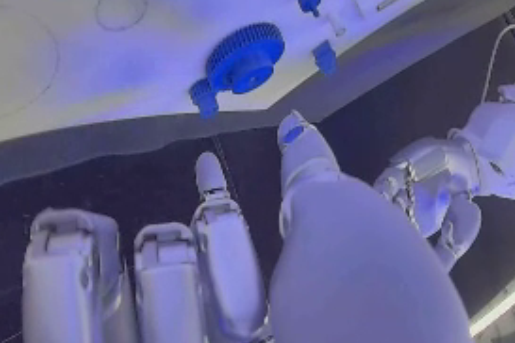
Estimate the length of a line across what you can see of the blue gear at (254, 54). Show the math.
Actual size ≈ 5.7 cm
Opposite edges: (207, 78), (282, 41)
Apparent size = √((282 - 207)² + (78 - 41)²) = 84 px
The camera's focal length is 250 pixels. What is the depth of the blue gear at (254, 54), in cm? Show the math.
Distance = focal length · actual size / apparent size = 250 · 5.7 / 84 = 17.0 cm
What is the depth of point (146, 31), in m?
0.107
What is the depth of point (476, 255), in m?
1.020
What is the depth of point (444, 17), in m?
0.314
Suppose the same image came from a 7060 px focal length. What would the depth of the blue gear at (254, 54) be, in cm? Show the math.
Distance = focal length · actual size / apparent size = 7060 · 5.7 / 84 = 479.1 cm
